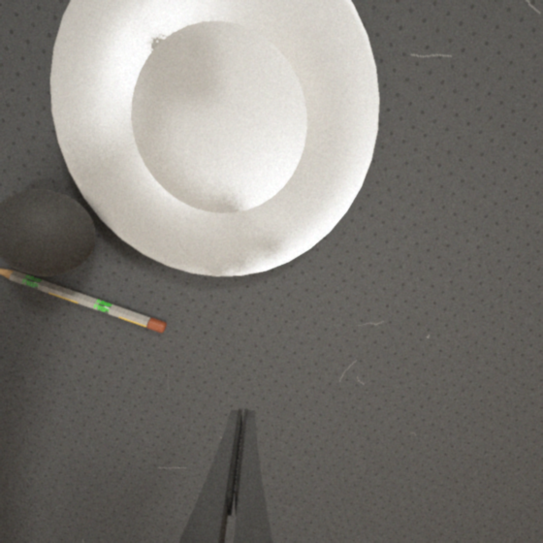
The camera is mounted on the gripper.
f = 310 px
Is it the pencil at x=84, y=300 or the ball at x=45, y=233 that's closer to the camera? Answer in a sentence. When the pencil at x=84, y=300 and the ball at x=45, y=233 are compared by distance to the camera, the closer is the ball.
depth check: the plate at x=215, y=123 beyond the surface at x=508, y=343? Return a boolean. False
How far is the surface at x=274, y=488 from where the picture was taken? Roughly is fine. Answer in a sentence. The surface at x=274, y=488 appears at a camera distance of 306 millimeters.
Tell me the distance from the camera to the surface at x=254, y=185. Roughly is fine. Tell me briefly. The depth of the surface at x=254, y=185 is 221 millimeters.
